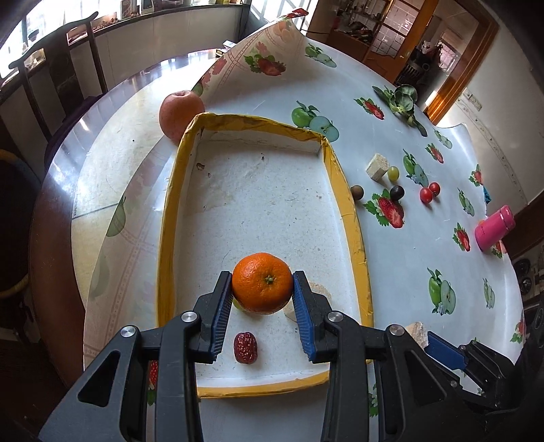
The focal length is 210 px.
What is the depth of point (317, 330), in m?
0.071
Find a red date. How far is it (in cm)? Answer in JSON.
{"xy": [245, 347], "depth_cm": 15.2}
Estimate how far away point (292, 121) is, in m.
0.325
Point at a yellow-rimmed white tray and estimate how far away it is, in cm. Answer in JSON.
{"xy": [340, 178], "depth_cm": 24.2}
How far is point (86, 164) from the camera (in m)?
0.256
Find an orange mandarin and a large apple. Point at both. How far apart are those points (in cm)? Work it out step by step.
Orange mandarin: pixel (262, 282), depth ~ 10.3 cm
Large apple: pixel (180, 114), depth ~ 22.9 cm
Difference across the image ~ 20.1 cm
Depth difference = 22.9 - 10.3 = 12.6 cm
Straight-line distance = sqrt(difference across the image**2 + depth difference**2) = sqrt(20.1**2 + 12.6**2) = 23.7 cm
